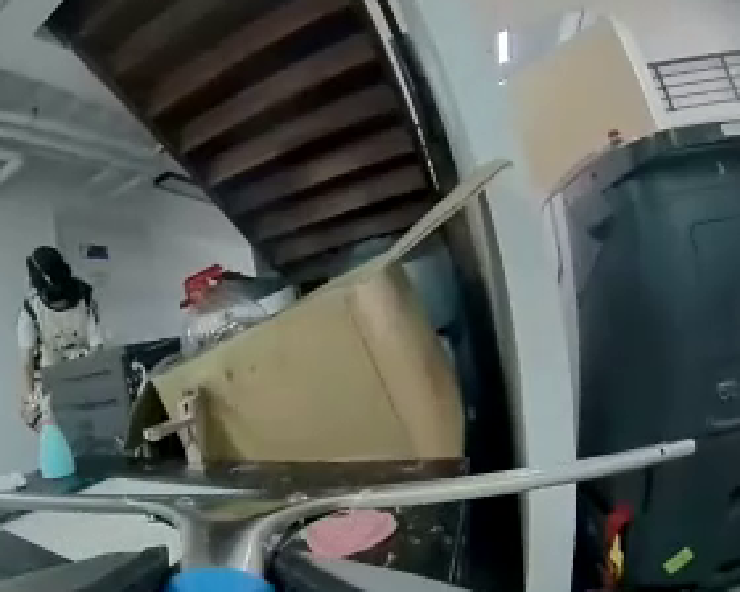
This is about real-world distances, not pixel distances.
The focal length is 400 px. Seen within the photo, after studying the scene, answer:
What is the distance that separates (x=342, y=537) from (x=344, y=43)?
1.951 m

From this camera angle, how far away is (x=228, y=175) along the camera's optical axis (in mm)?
2157

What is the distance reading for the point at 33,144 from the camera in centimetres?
183.9

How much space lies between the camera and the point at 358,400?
2.062ft

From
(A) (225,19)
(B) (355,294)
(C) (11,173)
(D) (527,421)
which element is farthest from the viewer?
(C) (11,173)

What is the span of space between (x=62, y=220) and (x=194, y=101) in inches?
59.88

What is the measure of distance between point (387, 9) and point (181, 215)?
8.695ft

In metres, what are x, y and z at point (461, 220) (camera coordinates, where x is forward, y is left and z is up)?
(2.433, -0.530, 0.433)

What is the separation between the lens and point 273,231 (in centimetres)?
254.1

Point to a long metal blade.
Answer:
(426, 492)

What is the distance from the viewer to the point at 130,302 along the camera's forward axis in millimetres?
2831

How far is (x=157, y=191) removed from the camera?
3.392 meters

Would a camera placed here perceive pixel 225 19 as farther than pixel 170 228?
No

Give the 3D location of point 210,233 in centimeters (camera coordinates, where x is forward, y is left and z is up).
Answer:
(393.3, 160.7, 68.8)

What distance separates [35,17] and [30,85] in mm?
722

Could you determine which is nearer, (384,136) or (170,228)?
(384,136)

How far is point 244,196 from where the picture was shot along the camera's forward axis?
7.746 feet

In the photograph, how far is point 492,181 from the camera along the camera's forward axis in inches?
31.37
